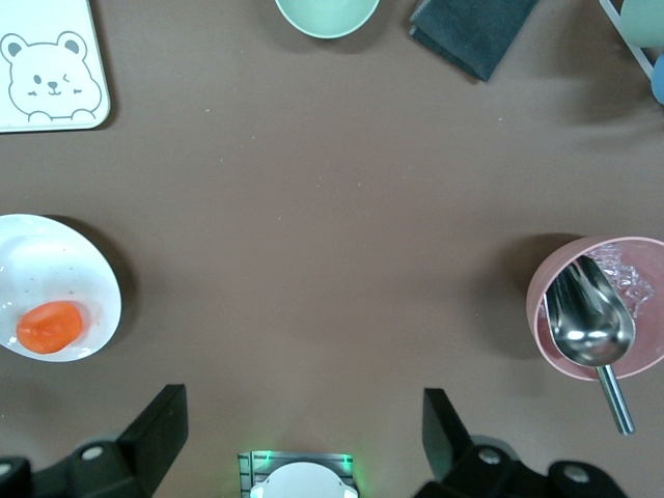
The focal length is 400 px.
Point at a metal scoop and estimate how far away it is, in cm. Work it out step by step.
Position in the image: (585, 322)
Edges: (576, 363), (634, 327)
Size in pixels = √((634 − 576)² + (363 − 327)²) = 68 px
Real size ≈ 8.3 cm
Distance from the camera = focal length × real size / size in pixels = 400 × 8.3 / 68 = 48.8 cm
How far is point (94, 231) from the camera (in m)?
0.559
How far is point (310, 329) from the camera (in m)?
0.605
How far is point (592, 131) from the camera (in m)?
0.511
